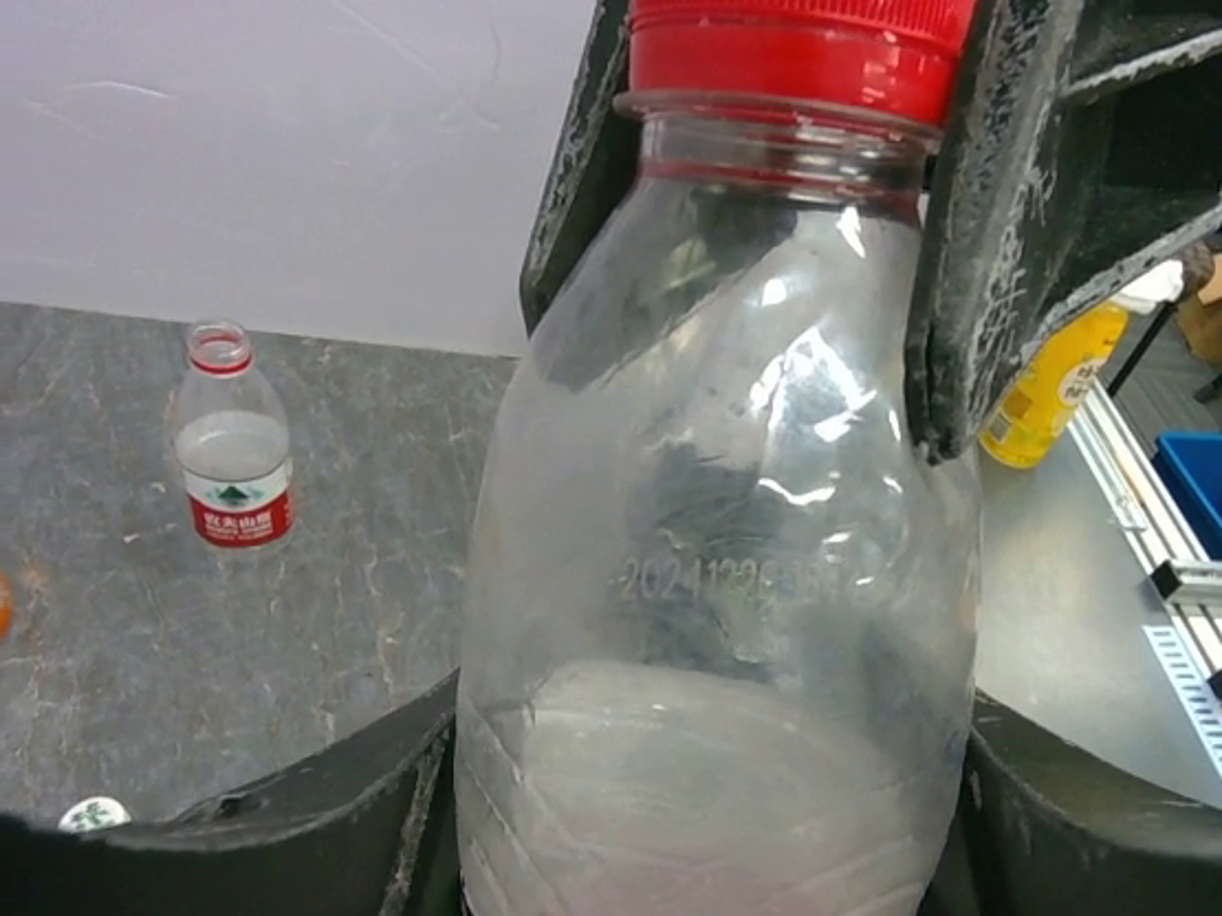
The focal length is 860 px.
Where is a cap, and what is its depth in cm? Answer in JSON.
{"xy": [884, 56], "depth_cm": 7.4}
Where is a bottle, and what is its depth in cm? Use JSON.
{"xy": [227, 412], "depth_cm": 49.1}
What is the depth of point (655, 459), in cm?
7.8
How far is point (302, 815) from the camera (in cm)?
7.0
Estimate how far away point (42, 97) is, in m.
0.61
